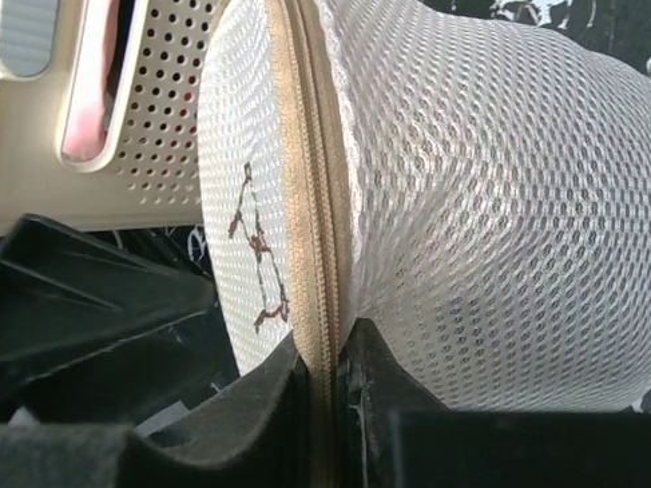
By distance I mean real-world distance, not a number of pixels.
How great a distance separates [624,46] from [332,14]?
183 millimetres

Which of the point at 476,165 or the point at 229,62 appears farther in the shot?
the point at 229,62

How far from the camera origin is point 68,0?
0.903ft

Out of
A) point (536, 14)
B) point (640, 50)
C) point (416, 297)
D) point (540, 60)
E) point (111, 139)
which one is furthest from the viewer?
point (111, 139)

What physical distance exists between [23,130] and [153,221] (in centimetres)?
11.1

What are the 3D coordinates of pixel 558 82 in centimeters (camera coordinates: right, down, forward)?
(6.9, -4.8, 16.8)

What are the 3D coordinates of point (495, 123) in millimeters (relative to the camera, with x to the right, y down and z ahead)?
(45, -32, 151)

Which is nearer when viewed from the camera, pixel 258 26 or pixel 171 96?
pixel 258 26

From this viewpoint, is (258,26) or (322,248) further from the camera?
(258,26)

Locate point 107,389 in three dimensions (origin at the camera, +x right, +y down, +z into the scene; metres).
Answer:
(-0.100, 0.067, 0.272)

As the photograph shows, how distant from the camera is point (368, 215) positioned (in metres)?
0.127

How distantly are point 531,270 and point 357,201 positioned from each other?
59mm

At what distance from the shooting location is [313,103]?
0.126 m

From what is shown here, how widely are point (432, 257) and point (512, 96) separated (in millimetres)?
52

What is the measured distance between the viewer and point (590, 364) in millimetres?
176

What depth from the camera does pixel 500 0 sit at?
29.9 centimetres

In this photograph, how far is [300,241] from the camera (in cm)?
12.1

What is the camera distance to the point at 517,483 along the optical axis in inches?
1.21

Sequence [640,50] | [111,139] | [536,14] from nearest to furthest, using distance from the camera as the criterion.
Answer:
1. [640,50]
2. [536,14]
3. [111,139]

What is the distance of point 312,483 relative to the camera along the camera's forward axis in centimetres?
12.0

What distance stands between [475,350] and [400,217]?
0.162ft

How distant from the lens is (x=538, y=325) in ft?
0.528

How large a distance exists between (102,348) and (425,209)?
143 mm
